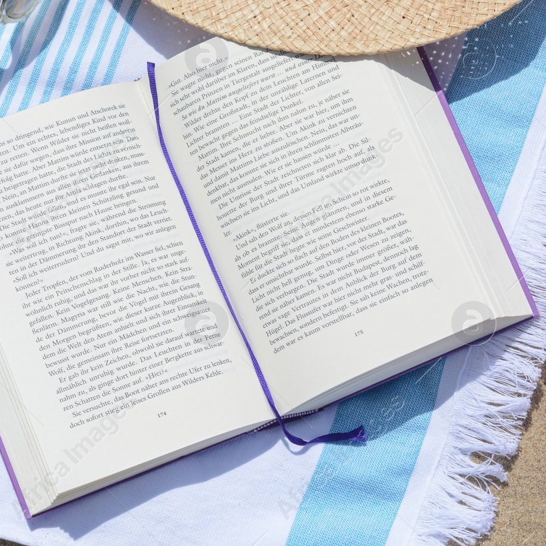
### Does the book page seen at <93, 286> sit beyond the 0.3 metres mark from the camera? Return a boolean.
true

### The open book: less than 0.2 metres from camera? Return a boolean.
false

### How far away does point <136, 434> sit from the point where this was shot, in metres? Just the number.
0.433

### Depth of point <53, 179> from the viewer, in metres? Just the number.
0.444

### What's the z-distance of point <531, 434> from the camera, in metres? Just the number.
0.482

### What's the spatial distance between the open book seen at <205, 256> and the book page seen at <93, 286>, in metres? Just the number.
0.058

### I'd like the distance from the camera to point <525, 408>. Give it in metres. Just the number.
0.475

